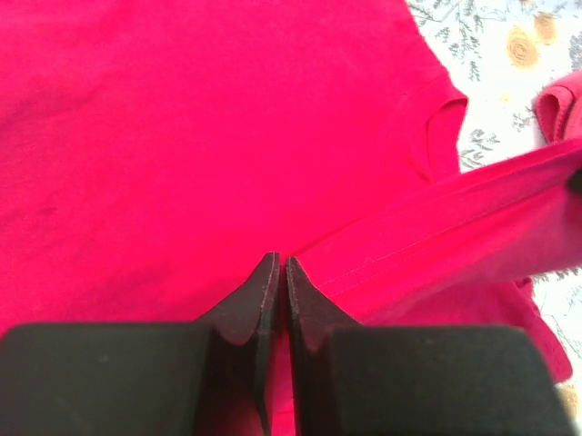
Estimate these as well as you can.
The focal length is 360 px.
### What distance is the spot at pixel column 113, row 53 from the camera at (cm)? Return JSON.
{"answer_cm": 18.0}

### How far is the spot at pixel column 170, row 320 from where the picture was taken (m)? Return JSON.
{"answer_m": 0.178}

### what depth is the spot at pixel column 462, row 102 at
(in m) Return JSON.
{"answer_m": 0.251}

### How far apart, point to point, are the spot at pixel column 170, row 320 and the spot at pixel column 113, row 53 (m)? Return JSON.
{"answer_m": 0.139}

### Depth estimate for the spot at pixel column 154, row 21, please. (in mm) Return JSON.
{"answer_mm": 188}

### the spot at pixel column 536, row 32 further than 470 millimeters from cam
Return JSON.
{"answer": false}

